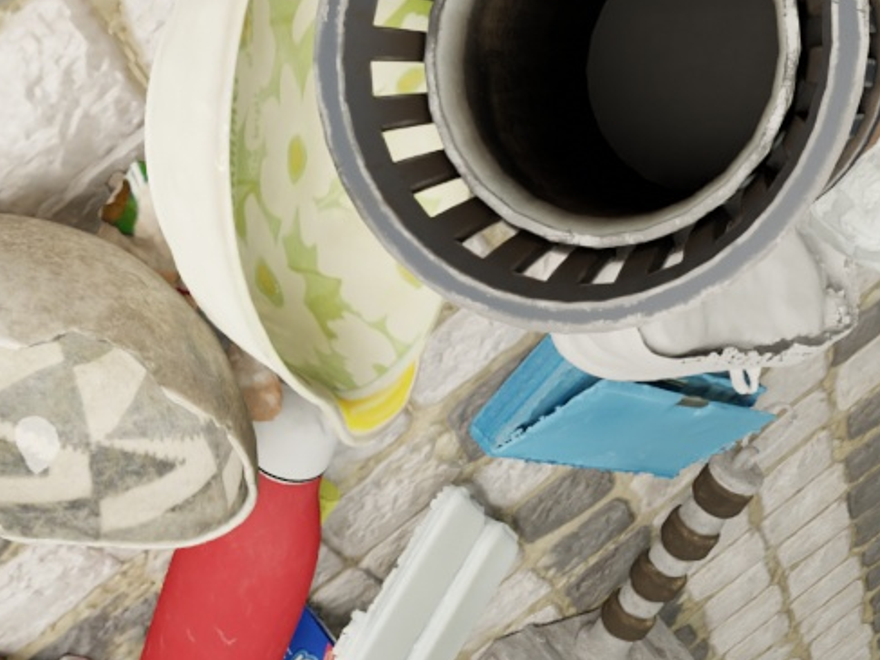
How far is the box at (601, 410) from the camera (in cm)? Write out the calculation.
Edges: (494, 392), (767, 425)
True size ≈ 16.5 cm
Size in pixels = √((767 - 494)² + (425 - 392)²) = 275 px
Focal length ≈ 1660 px
Distance from the camera = focal length · true size / size in pixels = 1660 · 16.5 / 275 = 99.6 cm
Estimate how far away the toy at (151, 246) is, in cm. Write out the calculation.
Edges: (113, 185), (262, 420)
True size ≈ 10.7 cm
Size in pixels = √((262 - 113)² + (420 - 185)²) = 278 px
Distance from the camera = focal length · true size / size in pixels = 1660 · 10.7 / 278 = 63.9 cm
